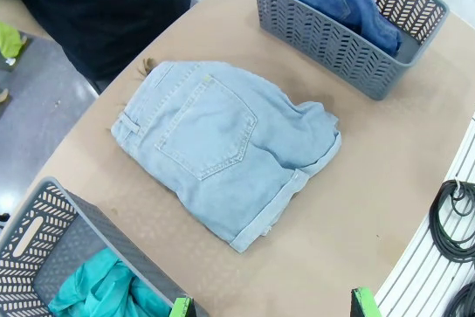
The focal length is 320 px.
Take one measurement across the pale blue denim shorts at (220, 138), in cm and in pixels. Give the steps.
Physical span ≈ 20.8 cm
Edges: (174, 192), (269, 82)
Span in the image = √((269 − 174)² + (192 − 82)²) = 145 px
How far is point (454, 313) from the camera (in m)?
0.559
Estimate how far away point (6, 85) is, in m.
1.545
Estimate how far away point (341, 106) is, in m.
0.513
